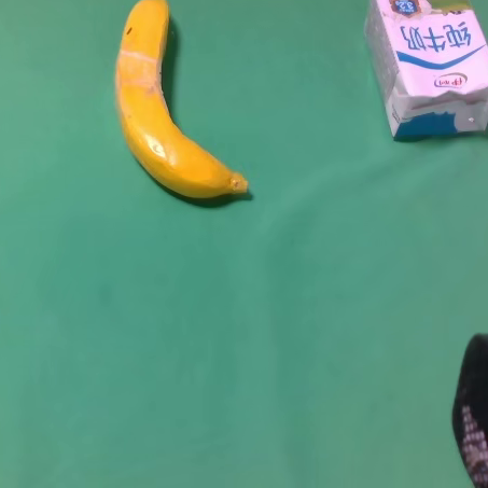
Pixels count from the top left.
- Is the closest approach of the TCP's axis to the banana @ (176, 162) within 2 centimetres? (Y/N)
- N
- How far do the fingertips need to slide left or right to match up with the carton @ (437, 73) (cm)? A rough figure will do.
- Roughly 17 centimetres right.
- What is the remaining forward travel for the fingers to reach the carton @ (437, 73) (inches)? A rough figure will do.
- Close to 12 inches.
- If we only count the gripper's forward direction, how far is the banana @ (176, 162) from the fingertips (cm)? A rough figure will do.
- Around 27 centimetres forward.
